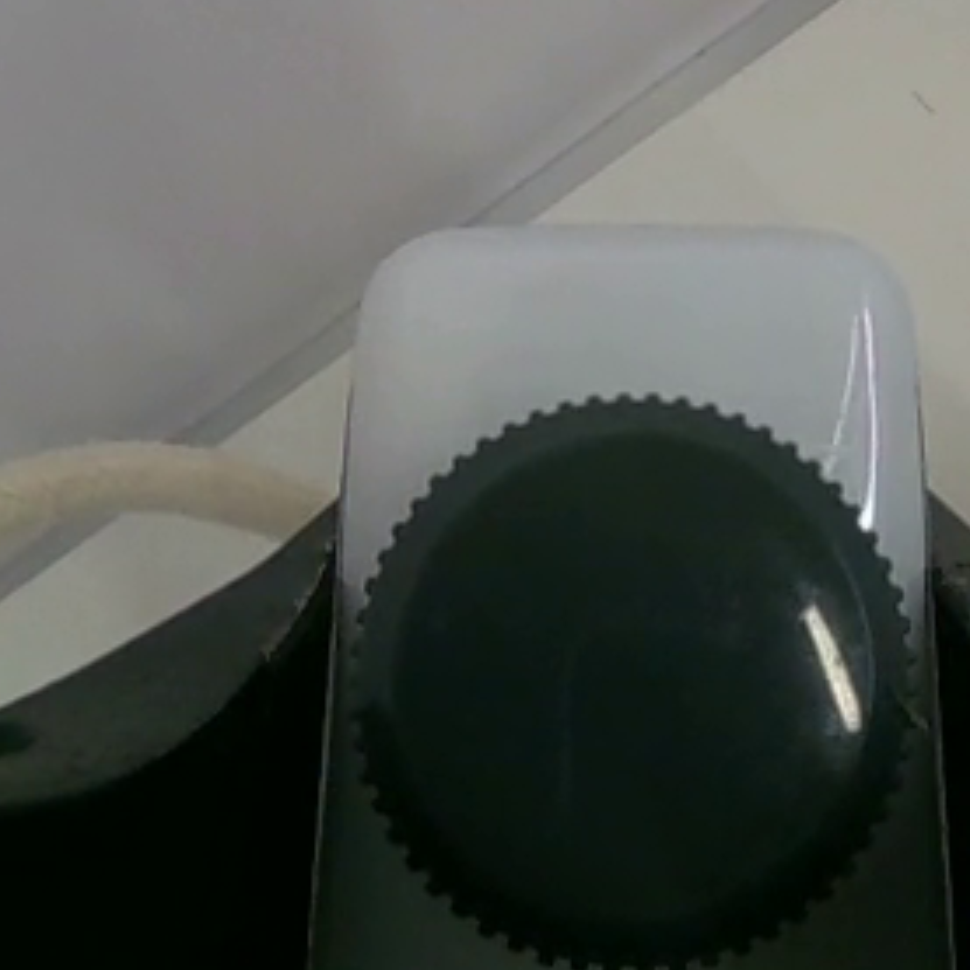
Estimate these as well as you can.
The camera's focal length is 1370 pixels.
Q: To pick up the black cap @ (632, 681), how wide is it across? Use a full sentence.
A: To fit around the black cap @ (632, 681), the fingers should spread 35 millimetres.
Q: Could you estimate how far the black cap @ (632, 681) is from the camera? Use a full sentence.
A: From where the picture was taken, the black cap @ (632, 681) is about 83 millimetres away.
